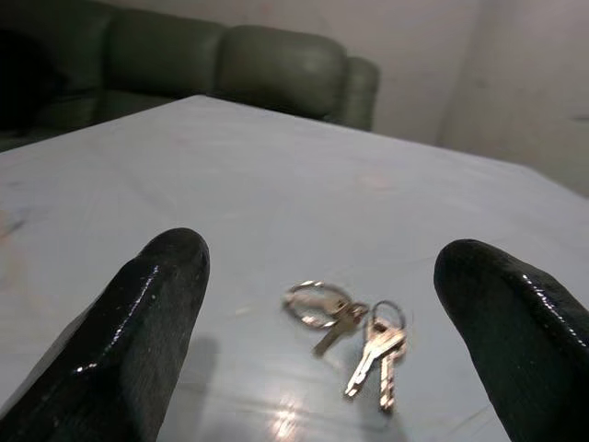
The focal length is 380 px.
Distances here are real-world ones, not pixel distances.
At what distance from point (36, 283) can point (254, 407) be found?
0.459 ft

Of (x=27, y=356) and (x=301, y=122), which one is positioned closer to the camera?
(x=27, y=356)

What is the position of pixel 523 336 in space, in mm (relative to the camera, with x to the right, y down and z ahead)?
(42, 22, 70)

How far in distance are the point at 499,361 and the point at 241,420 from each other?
11.3cm

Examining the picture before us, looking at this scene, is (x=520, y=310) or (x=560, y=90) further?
(x=560, y=90)

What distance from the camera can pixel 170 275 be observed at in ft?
0.25

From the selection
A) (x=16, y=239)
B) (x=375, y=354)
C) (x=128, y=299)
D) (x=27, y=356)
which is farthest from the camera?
(x=16, y=239)

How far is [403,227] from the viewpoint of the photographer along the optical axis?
1.212 feet

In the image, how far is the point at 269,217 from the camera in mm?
336

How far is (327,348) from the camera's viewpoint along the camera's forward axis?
19.7 cm

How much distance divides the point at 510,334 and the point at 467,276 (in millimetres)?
18

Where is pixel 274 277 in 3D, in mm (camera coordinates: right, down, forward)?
(-14, 40, 247)

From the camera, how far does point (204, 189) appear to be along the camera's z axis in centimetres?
36.8

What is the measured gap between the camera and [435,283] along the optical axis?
10.5 cm

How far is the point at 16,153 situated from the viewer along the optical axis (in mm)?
364

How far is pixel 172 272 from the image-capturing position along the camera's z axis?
3.06 inches

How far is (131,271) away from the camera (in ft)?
0.24

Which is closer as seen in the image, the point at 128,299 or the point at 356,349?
the point at 128,299

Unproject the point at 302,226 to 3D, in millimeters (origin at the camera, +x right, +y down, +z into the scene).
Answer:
(5, 9, 329)

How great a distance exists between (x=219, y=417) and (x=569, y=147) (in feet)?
3.31

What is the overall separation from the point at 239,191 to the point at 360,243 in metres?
0.14

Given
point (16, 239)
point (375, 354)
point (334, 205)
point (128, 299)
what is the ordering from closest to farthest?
point (128, 299) → point (375, 354) → point (16, 239) → point (334, 205)

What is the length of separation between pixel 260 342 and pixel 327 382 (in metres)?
0.04
